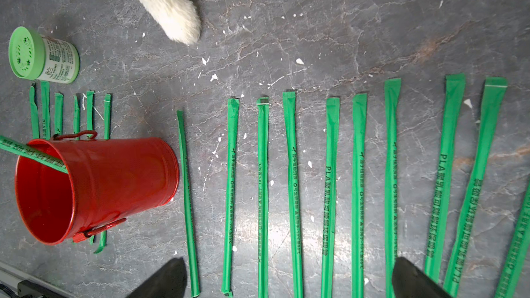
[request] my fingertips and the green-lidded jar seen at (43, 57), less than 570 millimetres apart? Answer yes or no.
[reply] yes
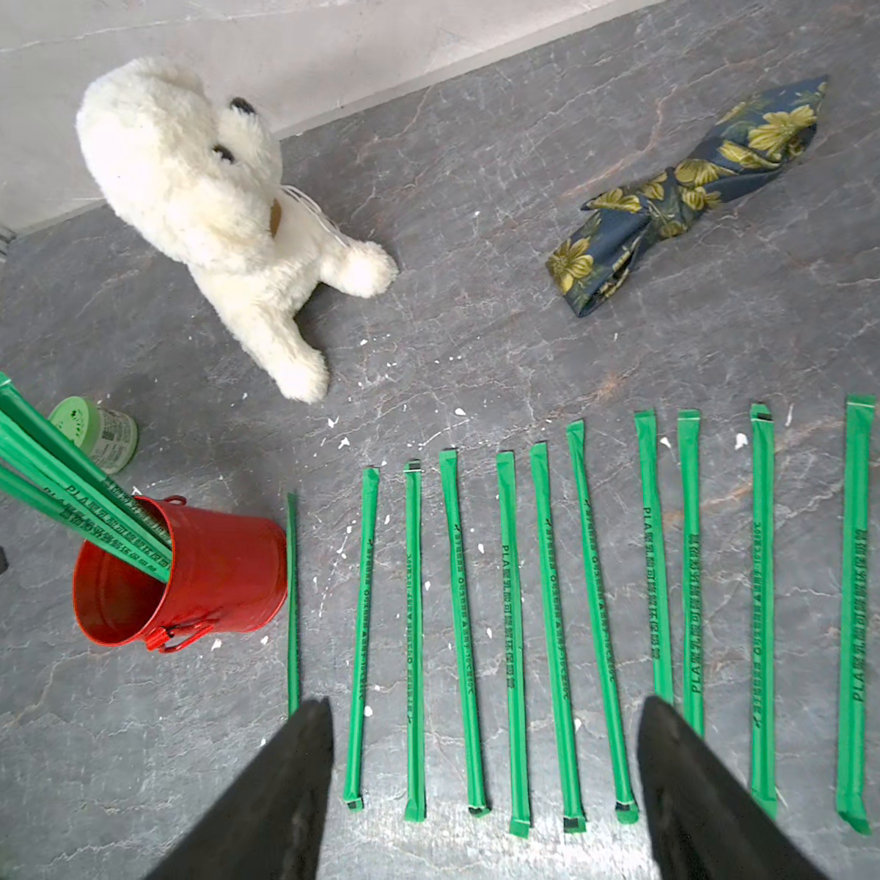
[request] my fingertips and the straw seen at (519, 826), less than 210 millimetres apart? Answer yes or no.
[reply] no
